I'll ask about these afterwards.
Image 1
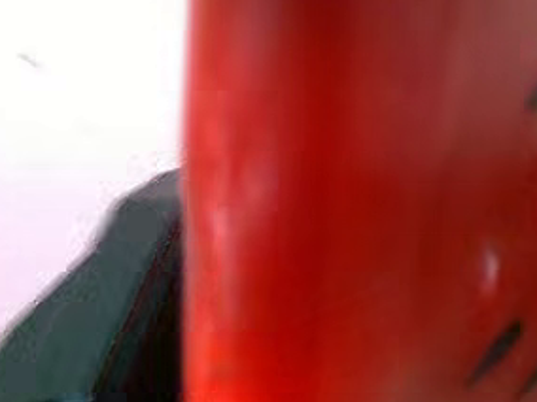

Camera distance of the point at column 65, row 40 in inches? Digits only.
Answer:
5.1
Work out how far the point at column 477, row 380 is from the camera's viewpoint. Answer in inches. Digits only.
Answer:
2.7
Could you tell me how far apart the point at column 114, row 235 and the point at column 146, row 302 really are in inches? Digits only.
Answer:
0.4
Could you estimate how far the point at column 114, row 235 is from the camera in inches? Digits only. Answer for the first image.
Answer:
3.0
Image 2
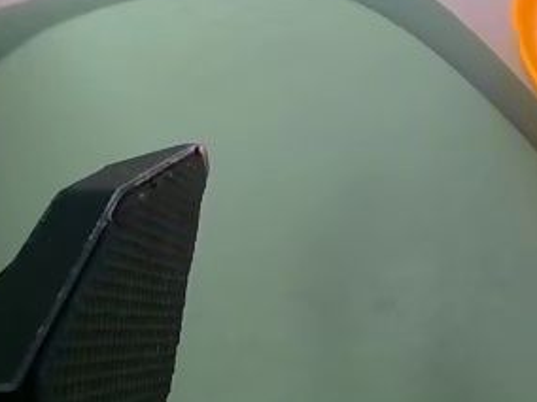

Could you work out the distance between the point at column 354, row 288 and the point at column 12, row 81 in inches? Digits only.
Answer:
5.4
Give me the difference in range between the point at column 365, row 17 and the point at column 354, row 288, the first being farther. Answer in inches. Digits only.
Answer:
3.0
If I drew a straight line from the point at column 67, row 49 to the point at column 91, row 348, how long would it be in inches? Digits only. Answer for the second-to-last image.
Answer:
3.0
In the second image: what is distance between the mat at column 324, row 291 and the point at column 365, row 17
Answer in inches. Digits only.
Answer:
4.8
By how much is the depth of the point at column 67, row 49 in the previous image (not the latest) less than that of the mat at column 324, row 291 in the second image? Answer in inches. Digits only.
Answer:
2.7
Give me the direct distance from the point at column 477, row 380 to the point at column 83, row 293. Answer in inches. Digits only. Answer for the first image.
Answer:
1.4
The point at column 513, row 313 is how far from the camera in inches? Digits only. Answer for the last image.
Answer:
7.6
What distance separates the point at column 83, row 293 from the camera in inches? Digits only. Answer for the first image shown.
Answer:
2.9
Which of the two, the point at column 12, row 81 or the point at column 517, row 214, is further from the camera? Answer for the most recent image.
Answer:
point at column 12, row 81
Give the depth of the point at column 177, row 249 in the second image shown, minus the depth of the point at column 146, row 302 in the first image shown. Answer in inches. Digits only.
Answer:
0.8
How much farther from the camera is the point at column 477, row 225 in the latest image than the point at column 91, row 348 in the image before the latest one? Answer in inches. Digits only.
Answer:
5.6
